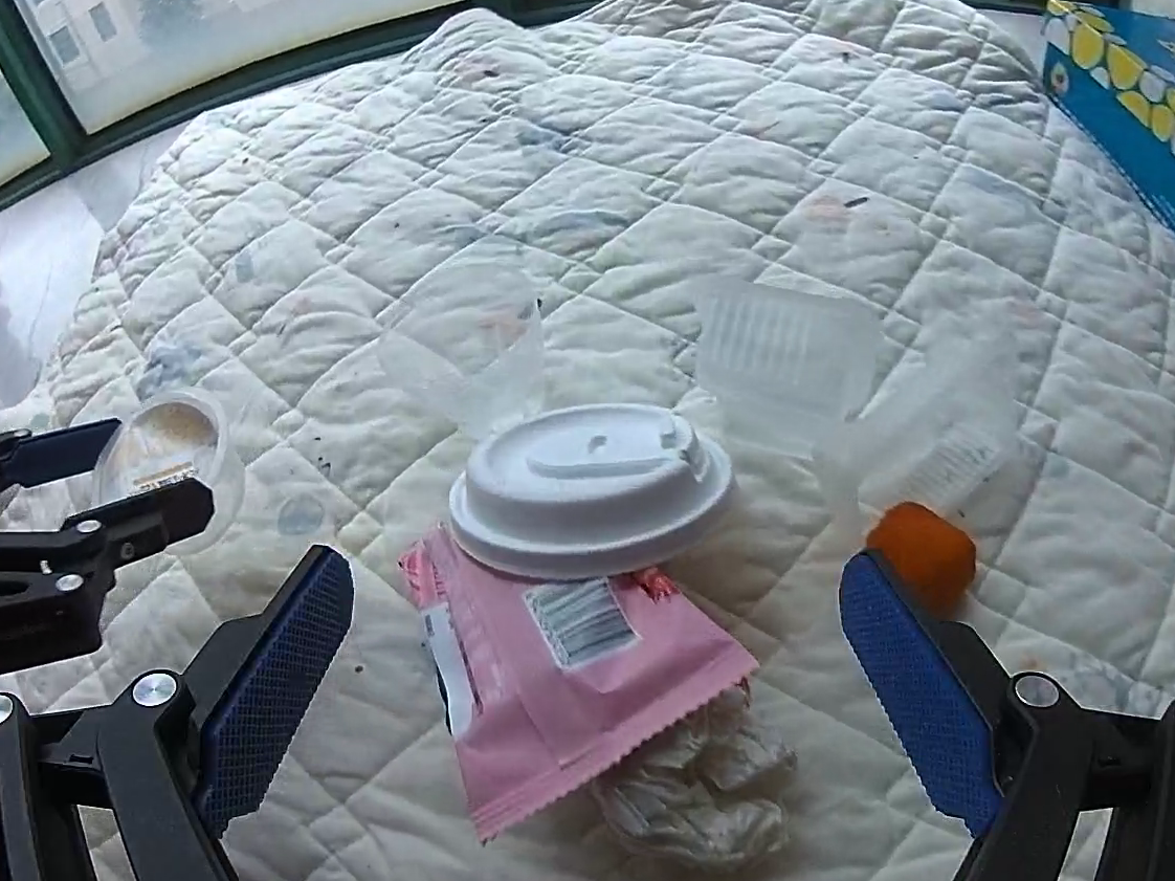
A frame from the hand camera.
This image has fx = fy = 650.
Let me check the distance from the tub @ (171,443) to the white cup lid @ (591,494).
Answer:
About 16.0 centimeters.
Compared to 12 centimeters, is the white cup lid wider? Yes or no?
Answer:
No.
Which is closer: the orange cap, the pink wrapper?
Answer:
Going with the pink wrapper.
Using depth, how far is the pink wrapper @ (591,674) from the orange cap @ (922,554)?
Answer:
It's about 11.3 centimeters.
